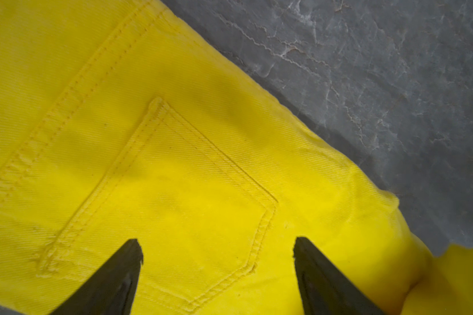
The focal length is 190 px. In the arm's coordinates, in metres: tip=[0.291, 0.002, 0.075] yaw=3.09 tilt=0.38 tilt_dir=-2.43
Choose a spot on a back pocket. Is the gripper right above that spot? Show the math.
Back pocket: pixel (173, 199)
Spot straight below the gripper: (193, 202)
Gap right in the image ~ -0.014 m
Gap up in the image ~ 0.003 m
Image right, in the arm's axes = (cos(yaw), sin(yaw)) = (cos(3.09), sin(3.09)) = (-0.999, 0.052)
Image up, in the arm's axes = (-sin(yaw), cos(yaw)) = (-0.052, -0.999)
Move = gap right * image right + gap up * image up = -0.014 * (-0.999, 0.052) + 0.003 * (-0.052, -0.999) = (0.014, -0.004) m
Goal = tip + move = (0.291, 0.002) + (0.014, -0.004) = (0.305, -0.002) m
Distance to move = sqrt(0.014**2 + (-0.004)**2) = 0.015 m
Lined up (within 0.02 m)? 0.015 < 0.02, so yes
